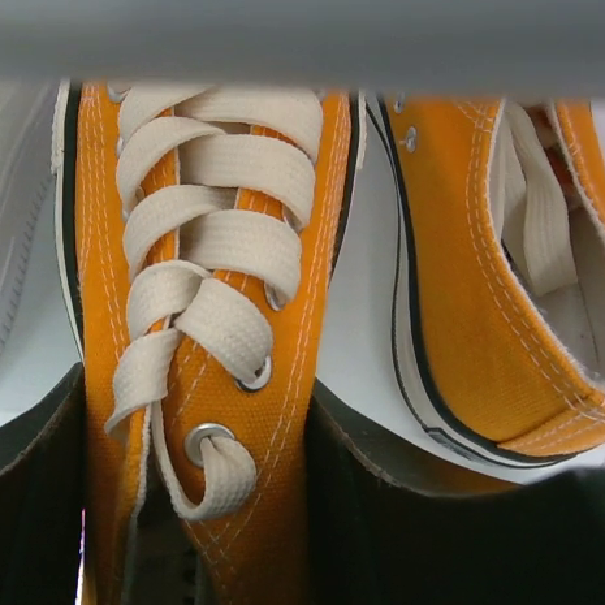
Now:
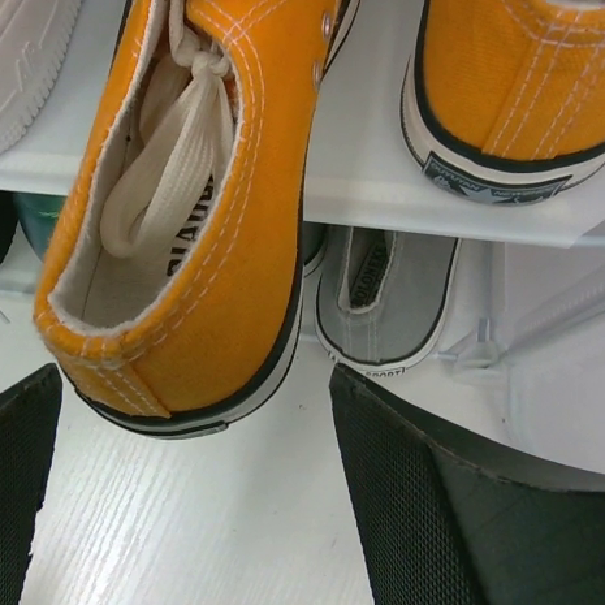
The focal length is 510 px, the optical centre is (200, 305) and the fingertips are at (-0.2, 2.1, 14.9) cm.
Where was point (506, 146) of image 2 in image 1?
[525, 450]
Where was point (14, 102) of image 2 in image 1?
out of view
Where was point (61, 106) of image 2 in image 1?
[25, 341]
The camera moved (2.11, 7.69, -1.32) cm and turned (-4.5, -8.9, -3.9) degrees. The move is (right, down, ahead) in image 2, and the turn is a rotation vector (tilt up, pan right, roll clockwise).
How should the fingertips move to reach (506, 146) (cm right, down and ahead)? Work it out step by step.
Match in image 1: (525, 450)
Lens distortion: small
Corrected for the turn = (525, 450) rotated by (4.5, 8.9, 3.9) degrees = (629, 449)
Disparity in y = 449 - 146 = 303 px
Pixels from centre = 449 - 305 = 144 px
Depth = (focal length × move down - pixels from centre × move ahead) / disparity = (510 × 7.69 - 144 × (-1.32)) / 303 = (3921.9 - (-190.08)) / 303 = 4111.98 / 303 = 13.6 cm
Right of the camera ≈ 8.3 cm
Down from the camera ≈ -4.3 cm
From the fingertips = (right, down, depth) - fingertips = (8.3, -4.3, 13.6) - (-0.2, 2.1, 14.9) = (8.5, -6.4, -1.3) cm
Between the fingers? no
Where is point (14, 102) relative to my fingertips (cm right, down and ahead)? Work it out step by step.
Match in image 1: out of view, so can't triangulate
Depth ≈ 18.6 cm
Right of the camera = (x - centre x) × depth / focal length = (14 - 200) × 18.6 / 510 = -6.8 cm
Down from the camera = (y - centre y) × depth / focal length = (102 - 305) × 18.6 / 510 = -7.4 cm
From the fingertips = (right, down, depth) - fingertips = (-6.8, -7.4, 18.6) - (-0.2, 2.1, 14.9) = (-6.6, -9.5, 3.7) cm
Between the fingers? no
